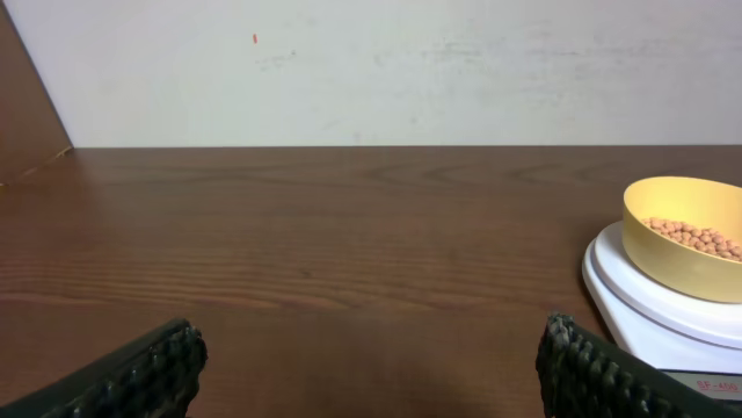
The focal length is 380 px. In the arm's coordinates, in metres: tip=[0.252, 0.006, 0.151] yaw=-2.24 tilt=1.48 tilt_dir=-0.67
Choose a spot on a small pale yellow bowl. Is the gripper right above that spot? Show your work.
Small pale yellow bowl: pixel (699, 202)
Going straight down, the gripper lands: below the image
Error right in the image ≈ 0.277 m
Error up in the image ≈ 0.211 m
Image right, in the arm's axes = (cos(yaw), sin(yaw)) = (cos(-2.24), sin(-2.24)) = (-0.620, -0.784)
Image up, in the arm's axes = (-sin(yaw), cos(yaw)) = (0.784, -0.620)
Move = error right × image right + error up × image up = 0.277 × (-0.620, -0.784) + 0.211 × (0.784, -0.620) = (-0.006, -0.348) m
Target = tip + move = (0.252, 0.006) + (-0.006, -0.348) = (0.246, -0.342) m
Distance to move = √((-0.006)² + (-0.348)²) = 0.348 m
Lined up (within 0.02 m)? 0.348 ≥ 0.02, so no
